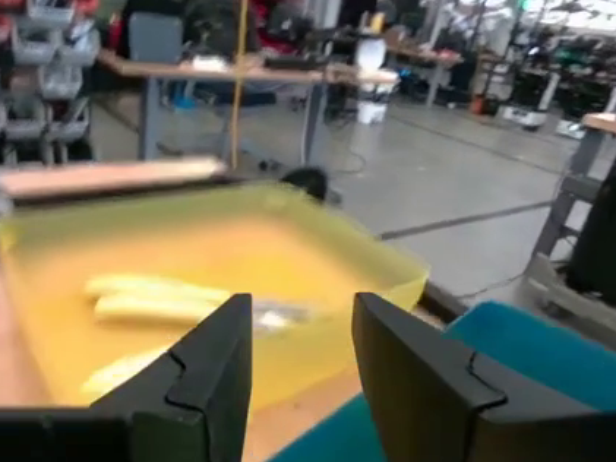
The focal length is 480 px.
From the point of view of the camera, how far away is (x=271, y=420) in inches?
11.00

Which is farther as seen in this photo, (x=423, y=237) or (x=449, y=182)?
(x=449, y=182)

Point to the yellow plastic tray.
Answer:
(223, 294)

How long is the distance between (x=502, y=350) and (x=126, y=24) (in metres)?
1.919

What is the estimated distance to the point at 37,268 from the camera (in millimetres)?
323

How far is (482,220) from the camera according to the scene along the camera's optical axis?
3219mm

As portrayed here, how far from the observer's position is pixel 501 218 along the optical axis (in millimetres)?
3310

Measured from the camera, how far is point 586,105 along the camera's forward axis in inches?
230.89

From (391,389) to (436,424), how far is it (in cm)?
1.6

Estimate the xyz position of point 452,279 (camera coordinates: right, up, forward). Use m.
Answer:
(0.692, -0.237, 2.369)

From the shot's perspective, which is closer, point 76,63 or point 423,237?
point 76,63

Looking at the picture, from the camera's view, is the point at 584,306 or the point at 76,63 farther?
the point at 584,306

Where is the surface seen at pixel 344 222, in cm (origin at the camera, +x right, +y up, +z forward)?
(2.9, 0.7, 40.2)

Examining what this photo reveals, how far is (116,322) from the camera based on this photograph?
320 mm

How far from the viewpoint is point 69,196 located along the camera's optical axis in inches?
18.57

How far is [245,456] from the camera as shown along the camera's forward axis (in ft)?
0.829

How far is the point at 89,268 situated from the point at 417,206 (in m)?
3.018

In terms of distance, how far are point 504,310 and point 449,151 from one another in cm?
474.6
